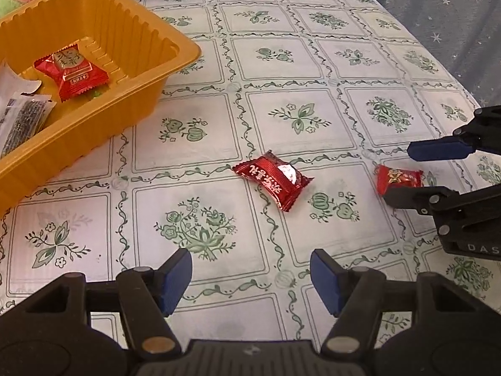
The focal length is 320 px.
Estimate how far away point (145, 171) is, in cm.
22.4
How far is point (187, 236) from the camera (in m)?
0.200
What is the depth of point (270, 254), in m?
0.199
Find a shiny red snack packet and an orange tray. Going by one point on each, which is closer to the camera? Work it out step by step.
Shiny red snack packet: at (284, 182), depth ≈ 21.5 cm
Orange tray: at (117, 34), depth ≈ 25.6 cm
Compare the depths: 21.5 < 25.6
Answer: shiny red snack packet
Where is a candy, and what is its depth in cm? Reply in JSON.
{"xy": [387, 176], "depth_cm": 22.7}
